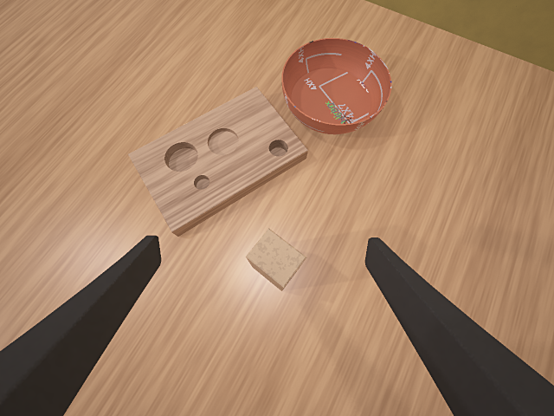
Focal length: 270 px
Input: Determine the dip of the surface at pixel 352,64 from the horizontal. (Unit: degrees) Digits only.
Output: 63
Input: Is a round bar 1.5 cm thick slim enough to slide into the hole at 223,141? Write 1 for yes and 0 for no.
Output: 1
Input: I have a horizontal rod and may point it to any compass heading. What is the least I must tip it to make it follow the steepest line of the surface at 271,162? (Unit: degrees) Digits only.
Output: 0
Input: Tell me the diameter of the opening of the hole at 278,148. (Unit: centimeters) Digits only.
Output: 1.6
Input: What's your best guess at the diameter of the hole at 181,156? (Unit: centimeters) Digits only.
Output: 2.7
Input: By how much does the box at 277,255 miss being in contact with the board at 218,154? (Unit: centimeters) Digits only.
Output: 4.7
